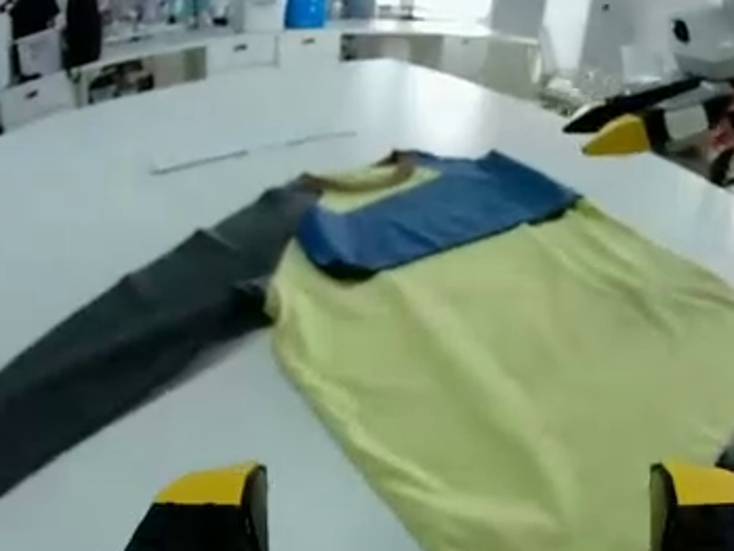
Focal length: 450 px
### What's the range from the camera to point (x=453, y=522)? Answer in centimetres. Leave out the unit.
16.8

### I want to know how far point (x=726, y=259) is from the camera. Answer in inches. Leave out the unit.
13.8

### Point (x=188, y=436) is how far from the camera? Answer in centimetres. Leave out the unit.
20.8

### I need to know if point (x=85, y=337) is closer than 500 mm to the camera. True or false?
True

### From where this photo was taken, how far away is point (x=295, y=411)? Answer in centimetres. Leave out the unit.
22.4

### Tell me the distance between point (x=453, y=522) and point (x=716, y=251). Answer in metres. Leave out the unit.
0.405

